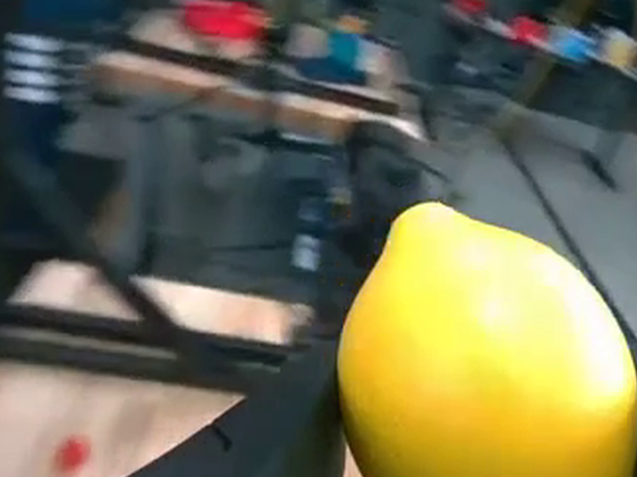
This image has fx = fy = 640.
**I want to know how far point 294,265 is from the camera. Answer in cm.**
Around 213.9 cm.

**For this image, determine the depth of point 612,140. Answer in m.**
Around 4.561 m.

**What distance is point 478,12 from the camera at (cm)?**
Around 412.7 cm.

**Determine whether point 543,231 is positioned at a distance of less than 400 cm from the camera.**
Yes.

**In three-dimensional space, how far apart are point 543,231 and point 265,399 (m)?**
Around 3.416 m.

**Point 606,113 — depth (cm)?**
Around 451.9 cm.

